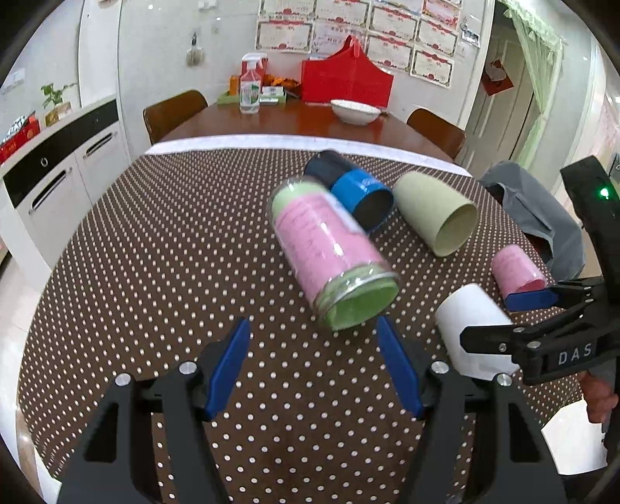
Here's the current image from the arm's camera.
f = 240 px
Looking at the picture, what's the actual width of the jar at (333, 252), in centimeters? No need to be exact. 6
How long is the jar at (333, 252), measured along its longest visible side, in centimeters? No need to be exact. 14
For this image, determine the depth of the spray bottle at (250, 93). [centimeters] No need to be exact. 60
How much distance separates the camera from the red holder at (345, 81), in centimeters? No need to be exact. 82
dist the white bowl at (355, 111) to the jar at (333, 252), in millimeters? 635
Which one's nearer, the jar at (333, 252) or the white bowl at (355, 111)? jar
